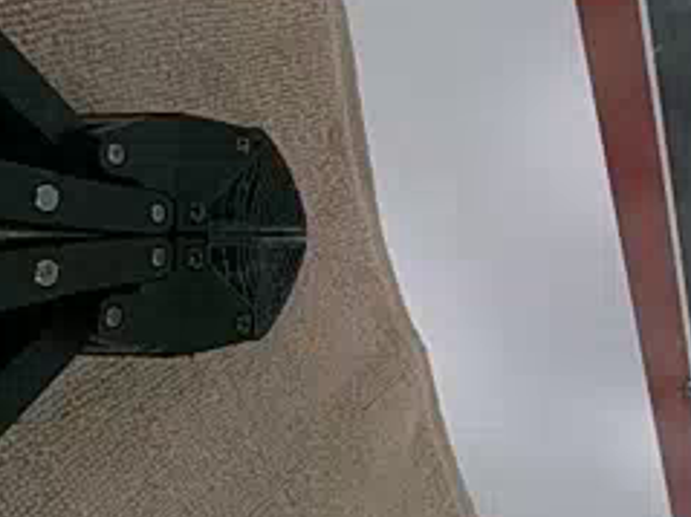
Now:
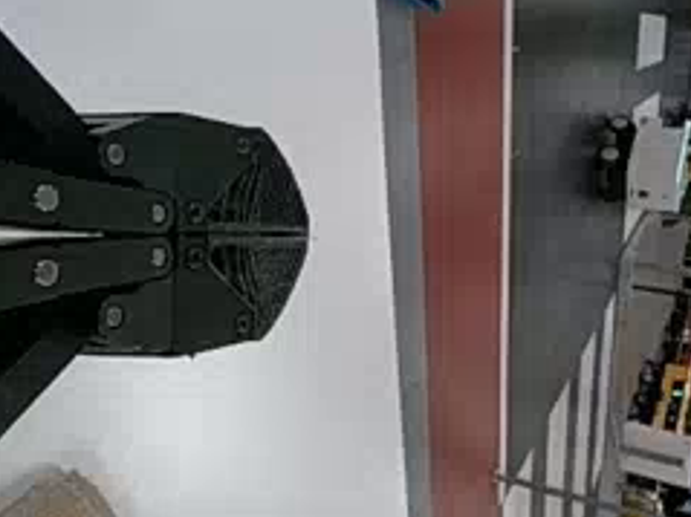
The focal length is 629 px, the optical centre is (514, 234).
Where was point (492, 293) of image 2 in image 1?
[657, 202]
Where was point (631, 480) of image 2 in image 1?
out of view
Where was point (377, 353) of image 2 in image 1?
[582, 153]
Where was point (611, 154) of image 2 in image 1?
out of view
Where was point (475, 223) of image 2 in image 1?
[628, 130]
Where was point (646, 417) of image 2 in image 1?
out of view
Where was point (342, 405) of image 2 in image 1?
[554, 209]
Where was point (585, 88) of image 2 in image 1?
out of view
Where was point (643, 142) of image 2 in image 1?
out of view
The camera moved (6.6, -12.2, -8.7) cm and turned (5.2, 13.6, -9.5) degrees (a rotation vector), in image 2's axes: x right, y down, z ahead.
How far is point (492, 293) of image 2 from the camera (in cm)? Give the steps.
Same point in image 1: (657, 202)
Lens distortion: small
Without the rotation = (657, 202) rotated by (-5.2, -13.6, 9.5) degrees = (504, 270)
Shift in y = 270 - 293 = -23 px
Pixels from centre = 270 - 234 = 36 px
Depth = (focal length · move down - pixels from centre · move ahead) / shift = (629 · (-12.2) - 36 · (-8.7)) / (-23) = (-7673.8 - (-313.2)) / (-23) = -7360.6 / (-23) = 320.0 cm
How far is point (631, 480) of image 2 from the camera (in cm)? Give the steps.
Same point in image 1: out of view, so can't triangulate
Estimated depth ≈ 831.2 cm
